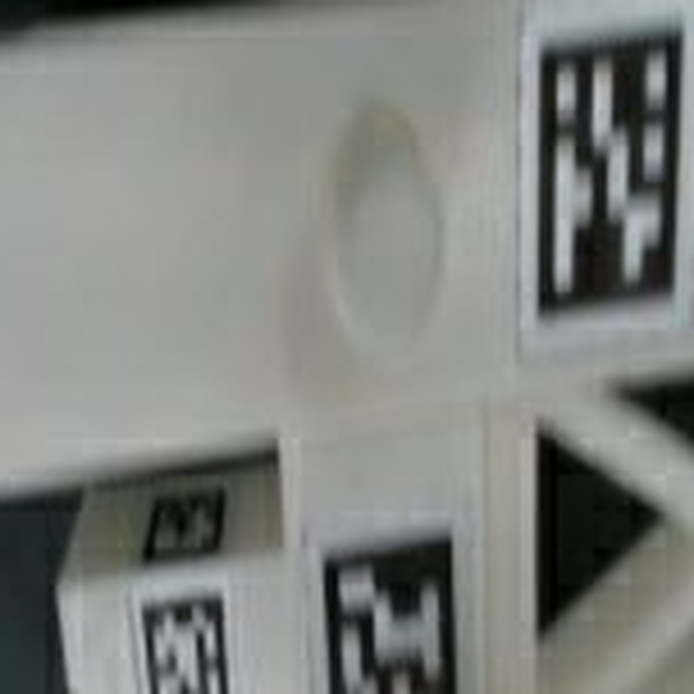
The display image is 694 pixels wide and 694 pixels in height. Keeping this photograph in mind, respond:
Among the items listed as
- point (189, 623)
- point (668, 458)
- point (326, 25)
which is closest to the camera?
point (326, 25)

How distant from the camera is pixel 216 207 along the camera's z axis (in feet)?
0.32

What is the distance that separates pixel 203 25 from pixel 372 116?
2.3 centimetres

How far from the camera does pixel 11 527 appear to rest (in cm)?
20.8

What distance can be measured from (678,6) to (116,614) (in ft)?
0.48

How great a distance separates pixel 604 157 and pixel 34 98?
7.7 centimetres

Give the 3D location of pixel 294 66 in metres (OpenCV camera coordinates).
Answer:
(-0.007, -0.021, 0.095)

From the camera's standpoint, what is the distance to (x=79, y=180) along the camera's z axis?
0.314 ft

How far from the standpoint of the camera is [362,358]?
10.3 centimetres

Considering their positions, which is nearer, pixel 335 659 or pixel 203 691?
pixel 335 659

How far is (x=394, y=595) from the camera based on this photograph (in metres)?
0.11

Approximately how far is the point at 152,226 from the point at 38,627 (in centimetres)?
14.4

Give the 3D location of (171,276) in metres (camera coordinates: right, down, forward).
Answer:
(-0.024, -0.005, 0.099)

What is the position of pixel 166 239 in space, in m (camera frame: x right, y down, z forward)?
(-0.024, -0.008, 0.098)

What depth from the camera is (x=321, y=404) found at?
0.340 ft

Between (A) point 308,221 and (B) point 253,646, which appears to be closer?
(A) point 308,221

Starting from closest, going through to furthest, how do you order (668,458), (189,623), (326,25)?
(326,25), (668,458), (189,623)

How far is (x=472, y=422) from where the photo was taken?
10.7 cm

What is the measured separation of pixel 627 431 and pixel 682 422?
0.12 m

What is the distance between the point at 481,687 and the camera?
0.371 feet

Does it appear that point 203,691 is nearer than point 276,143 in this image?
No

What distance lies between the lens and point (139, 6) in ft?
0.61

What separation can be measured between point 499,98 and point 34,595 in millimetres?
170
